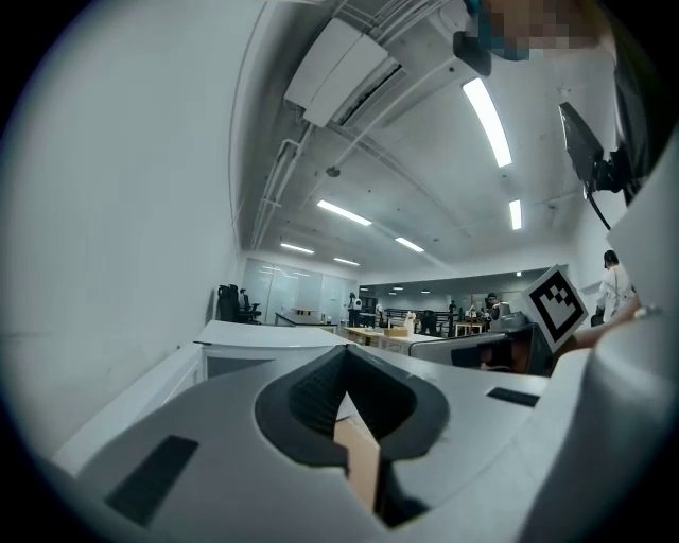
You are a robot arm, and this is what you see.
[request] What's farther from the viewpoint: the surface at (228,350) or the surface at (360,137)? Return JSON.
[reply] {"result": "surface at (360,137)"}
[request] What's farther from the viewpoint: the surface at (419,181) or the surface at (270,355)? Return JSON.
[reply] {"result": "surface at (419,181)"}
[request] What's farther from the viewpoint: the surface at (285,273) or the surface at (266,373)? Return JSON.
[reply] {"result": "surface at (285,273)"}
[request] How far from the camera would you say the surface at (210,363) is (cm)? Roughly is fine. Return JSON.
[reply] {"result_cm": 26}
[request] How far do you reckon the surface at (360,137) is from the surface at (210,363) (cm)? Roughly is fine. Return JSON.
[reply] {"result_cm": 221}
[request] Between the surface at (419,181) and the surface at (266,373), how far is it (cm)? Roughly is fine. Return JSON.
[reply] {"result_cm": 326}
